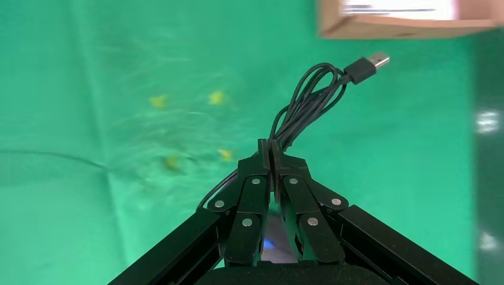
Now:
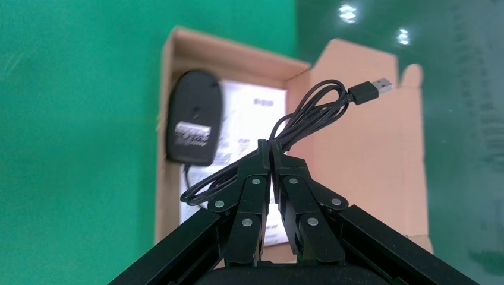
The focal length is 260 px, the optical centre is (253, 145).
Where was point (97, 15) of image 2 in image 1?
out of view
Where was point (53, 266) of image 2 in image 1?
[220, 28]
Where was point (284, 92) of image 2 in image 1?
out of view
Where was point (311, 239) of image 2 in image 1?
on the gripper
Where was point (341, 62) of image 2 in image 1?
out of view
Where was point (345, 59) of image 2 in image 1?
out of view
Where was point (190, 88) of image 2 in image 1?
out of view
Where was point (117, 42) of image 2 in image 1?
out of view
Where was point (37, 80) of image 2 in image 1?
out of view
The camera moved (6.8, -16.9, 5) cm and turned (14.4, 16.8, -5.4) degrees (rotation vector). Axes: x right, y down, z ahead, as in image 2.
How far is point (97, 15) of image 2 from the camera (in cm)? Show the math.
Match in image 1: out of view, so can't triangulate
Depth by eye ≈ 26.5 cm
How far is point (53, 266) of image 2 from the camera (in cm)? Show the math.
Match in image 1: (220, 28)
Lens distortion: small
Corrected for the turn = (220, 28) rotated by (-14.4, -16.8, 5.4) degrees = (152, 88)
Parallax in y = 88 − 266 = -178 px
Pixels from centre = 88 − 145 = -57 px
Depth = (focal length × move down − pixels from centre × move ahead) ÷ parallax = (260 × (-16.9) − (-57) × 5) ÷ (-178) = (-4394 − (-285)) ÷ (-178) = -4109 ÷ (-178) = 23.1 cm
